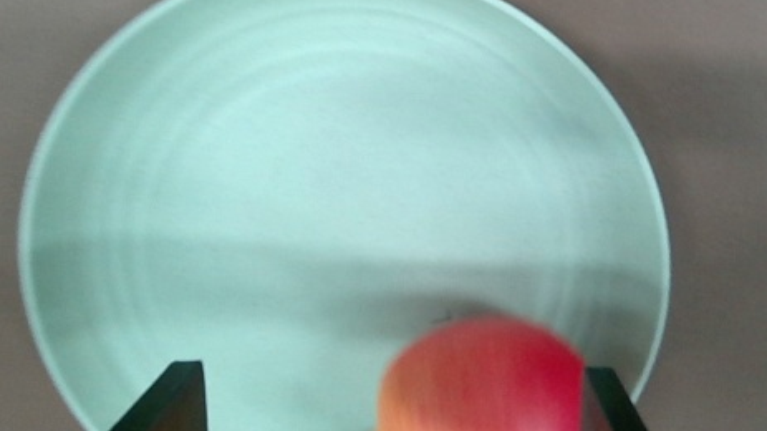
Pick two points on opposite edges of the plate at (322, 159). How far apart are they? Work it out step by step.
Real size ≈ 22.4 cm
Edges: (68, 402), (595, 77)
Size in pixels = √((595 − 68)² + (402 − 77)²) = 619 px
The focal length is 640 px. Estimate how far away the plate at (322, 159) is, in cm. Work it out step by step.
Distance from the camera = focal length × real size ÷ size in pixels = 640 × 22.4 ÷ 619 = 23.2 cm
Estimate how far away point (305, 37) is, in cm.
22.1
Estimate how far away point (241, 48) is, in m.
0.22
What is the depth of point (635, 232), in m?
0.23
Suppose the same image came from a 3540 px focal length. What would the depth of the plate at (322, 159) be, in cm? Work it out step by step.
Distance from the camera = focal length × real size ÷ size in pixels = 3540 × 22.4 ÷ 619 = 128.1 cm
